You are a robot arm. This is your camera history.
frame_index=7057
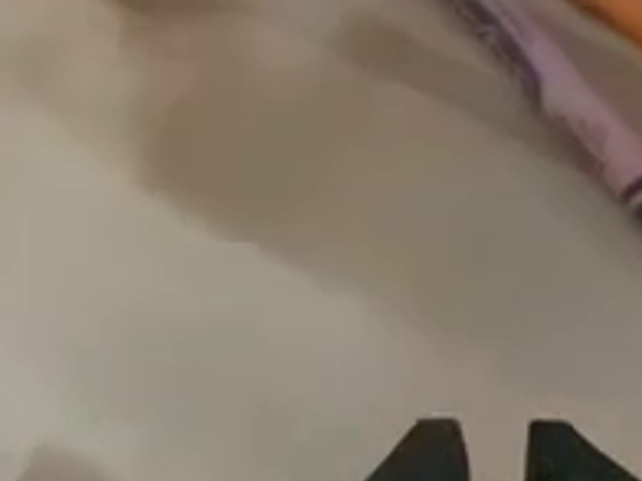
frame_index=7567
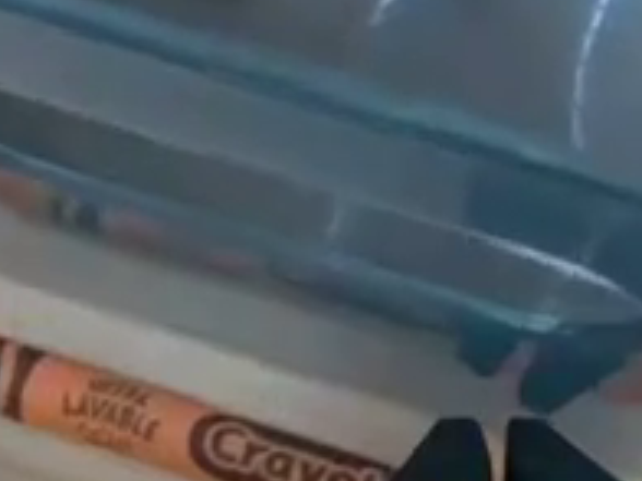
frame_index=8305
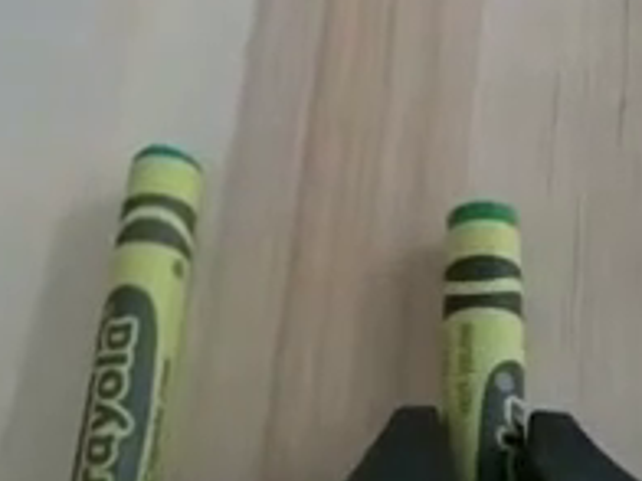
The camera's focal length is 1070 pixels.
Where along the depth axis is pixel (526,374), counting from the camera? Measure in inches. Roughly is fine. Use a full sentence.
Relative to the camera, pixel (526,374) sits at a depth of 4 in.
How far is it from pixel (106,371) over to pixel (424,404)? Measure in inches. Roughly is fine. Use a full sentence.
Between pixel (106,371) and pixel (424,404), the distance is 1 in.
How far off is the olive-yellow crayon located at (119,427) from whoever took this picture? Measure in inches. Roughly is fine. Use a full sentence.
The olive-yellow crayon located at (119,427) sits 4 in from the camera.
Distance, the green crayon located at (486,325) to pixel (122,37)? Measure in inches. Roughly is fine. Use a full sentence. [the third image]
The actual distance between the green crayon located at (486,325) and pixel (122,37) is close to 2 in.
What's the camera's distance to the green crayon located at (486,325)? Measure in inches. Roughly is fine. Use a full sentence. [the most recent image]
The green crayon located at (486,325) is at a depth of 4 in.
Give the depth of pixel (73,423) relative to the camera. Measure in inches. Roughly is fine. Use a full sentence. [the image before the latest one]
Pixel (73,423) lies at roughly 5 in from the camera.
